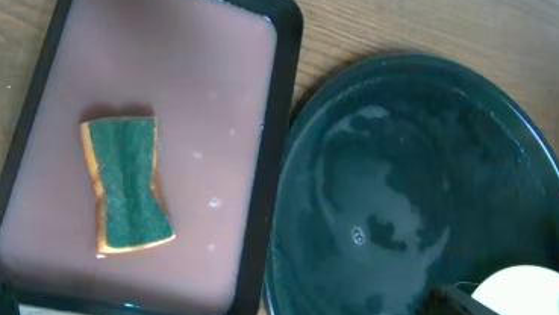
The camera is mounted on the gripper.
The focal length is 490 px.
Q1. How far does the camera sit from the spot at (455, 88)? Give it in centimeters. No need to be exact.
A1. 51

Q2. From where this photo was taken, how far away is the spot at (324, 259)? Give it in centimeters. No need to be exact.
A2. 42

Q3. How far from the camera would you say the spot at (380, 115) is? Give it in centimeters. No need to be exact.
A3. 47

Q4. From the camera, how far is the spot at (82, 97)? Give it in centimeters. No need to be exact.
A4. 34

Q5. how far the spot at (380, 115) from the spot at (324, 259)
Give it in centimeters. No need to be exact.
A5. 14

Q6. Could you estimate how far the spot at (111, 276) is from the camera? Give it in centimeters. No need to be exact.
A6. 34

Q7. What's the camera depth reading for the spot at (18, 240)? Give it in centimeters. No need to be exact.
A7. 31

